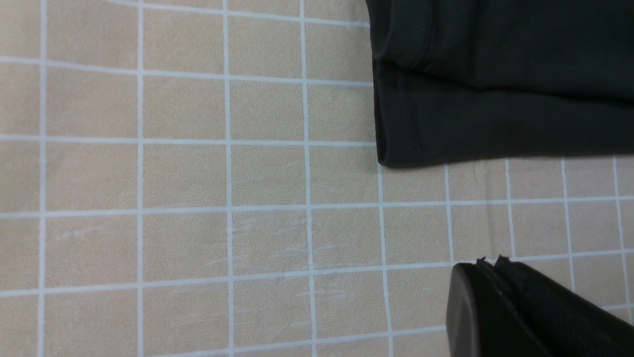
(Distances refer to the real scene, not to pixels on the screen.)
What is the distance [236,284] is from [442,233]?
5.37 inches

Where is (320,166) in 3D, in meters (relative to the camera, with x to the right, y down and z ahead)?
(0.001, -0.011, 0.276)

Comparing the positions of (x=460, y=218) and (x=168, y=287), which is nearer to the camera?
(x=168, y=287)

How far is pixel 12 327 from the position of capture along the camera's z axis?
0.226 m

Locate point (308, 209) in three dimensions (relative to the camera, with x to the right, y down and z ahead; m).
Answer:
(-0.006, 0.016, 0.272)

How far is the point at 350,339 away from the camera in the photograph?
10.74 inches

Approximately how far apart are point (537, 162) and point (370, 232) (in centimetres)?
13.6

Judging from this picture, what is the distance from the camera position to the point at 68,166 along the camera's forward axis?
239mm

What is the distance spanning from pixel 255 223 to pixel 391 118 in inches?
4.10

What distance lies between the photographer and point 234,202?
261 millimetres

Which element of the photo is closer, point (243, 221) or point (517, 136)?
point (243, 221)

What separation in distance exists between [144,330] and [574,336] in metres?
0.218

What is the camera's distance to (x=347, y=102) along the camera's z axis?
0.932 ft

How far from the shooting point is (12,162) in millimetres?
232

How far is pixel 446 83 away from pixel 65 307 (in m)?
0.253

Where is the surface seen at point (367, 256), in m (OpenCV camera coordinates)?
(0.031, 0.045, 0.280)

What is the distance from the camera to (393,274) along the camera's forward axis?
28.3cm

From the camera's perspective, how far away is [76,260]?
0.775 ft

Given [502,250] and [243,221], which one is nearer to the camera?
[243,221]

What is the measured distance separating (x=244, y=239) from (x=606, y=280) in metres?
0.263

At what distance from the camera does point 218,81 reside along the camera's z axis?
0.865 ft
